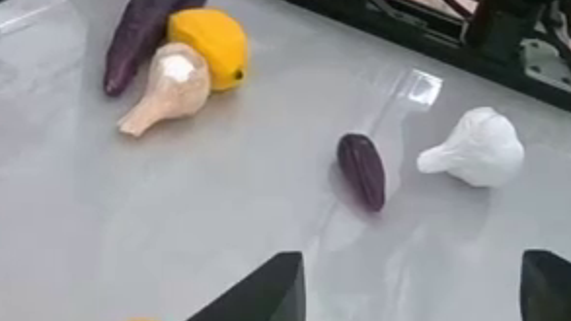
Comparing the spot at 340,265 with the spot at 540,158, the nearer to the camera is the spot at 340,265.
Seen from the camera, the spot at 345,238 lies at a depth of 14.7 inches.
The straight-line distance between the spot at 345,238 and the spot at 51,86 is 8.2 inches.
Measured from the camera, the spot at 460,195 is 17.0 inches away.
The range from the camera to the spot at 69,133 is 15.3 inches.
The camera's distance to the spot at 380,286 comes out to 13.8 inches.
